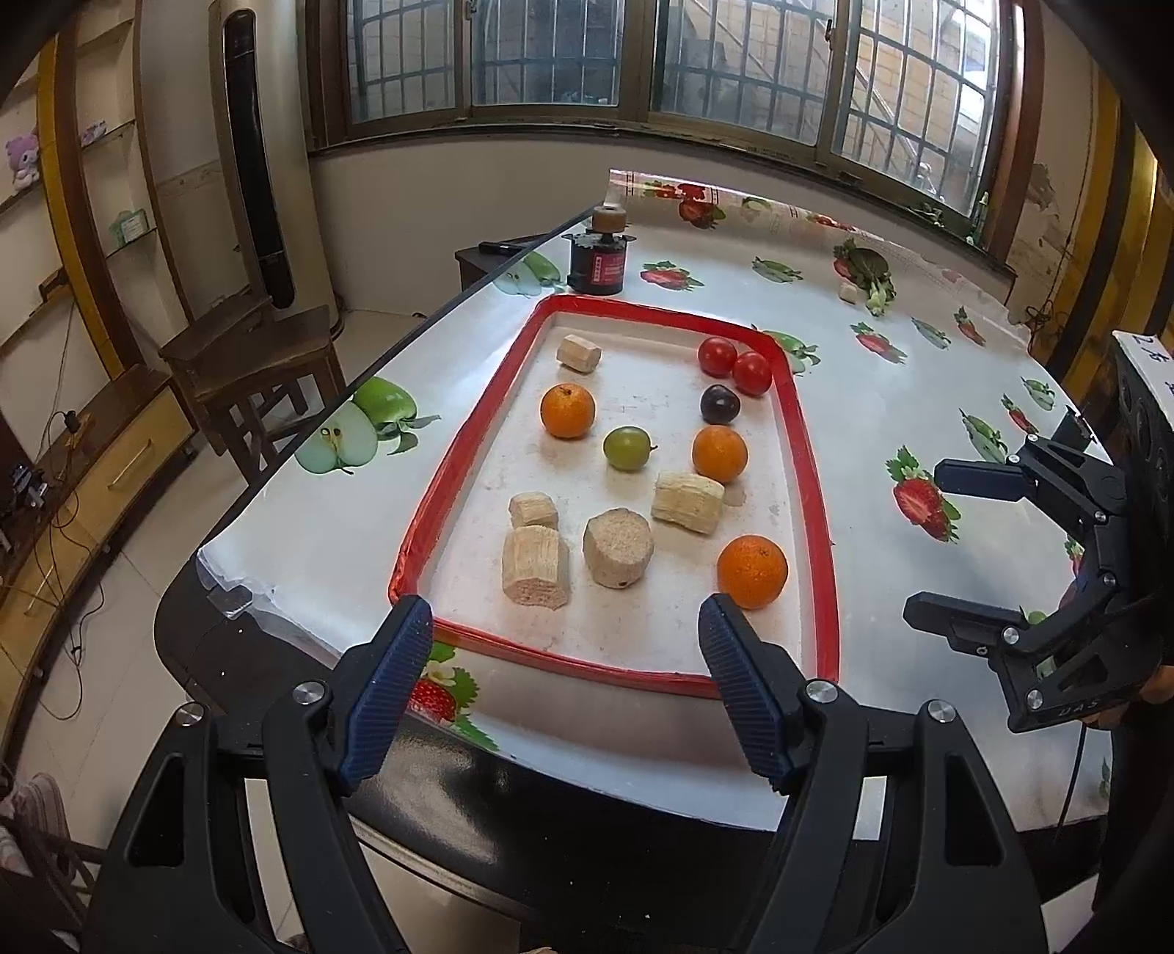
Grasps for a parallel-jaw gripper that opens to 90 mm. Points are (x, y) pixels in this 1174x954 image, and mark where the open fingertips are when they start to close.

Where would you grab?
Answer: [[496, 522], [583, 635]]

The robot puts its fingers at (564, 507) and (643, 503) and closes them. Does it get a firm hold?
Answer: No

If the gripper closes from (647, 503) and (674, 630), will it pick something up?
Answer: No

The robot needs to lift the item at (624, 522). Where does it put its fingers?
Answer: [[611, 501], [616, 630]]

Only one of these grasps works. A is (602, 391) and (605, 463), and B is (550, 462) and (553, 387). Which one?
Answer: B

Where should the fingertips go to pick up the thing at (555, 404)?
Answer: [[522, 422], [612, 426]]

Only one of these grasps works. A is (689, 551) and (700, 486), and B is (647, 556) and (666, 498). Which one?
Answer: A

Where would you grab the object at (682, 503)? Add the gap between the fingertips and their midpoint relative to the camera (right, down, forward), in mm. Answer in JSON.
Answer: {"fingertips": [[638, 499], [725, 524]], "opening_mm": 51, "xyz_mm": [65, 17, 242]}

